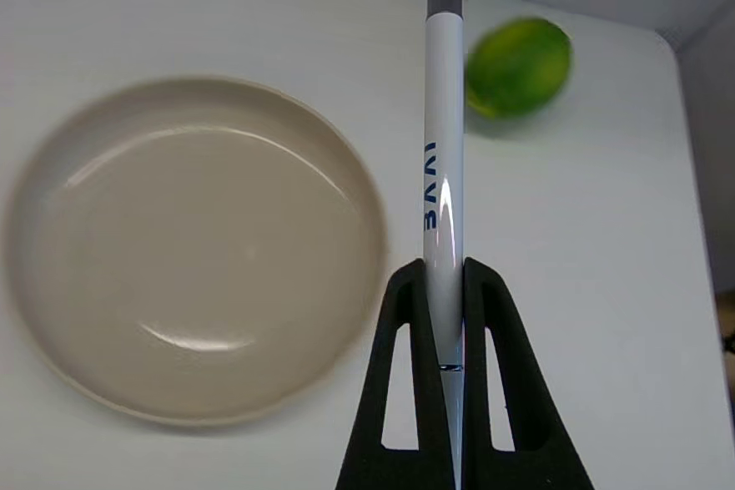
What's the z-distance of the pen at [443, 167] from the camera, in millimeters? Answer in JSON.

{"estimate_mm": 144}

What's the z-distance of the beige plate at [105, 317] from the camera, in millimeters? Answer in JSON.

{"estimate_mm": 330}

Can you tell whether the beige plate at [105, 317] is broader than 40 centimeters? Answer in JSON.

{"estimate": false}

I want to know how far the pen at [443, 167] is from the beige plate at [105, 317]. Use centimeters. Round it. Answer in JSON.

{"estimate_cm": 27}

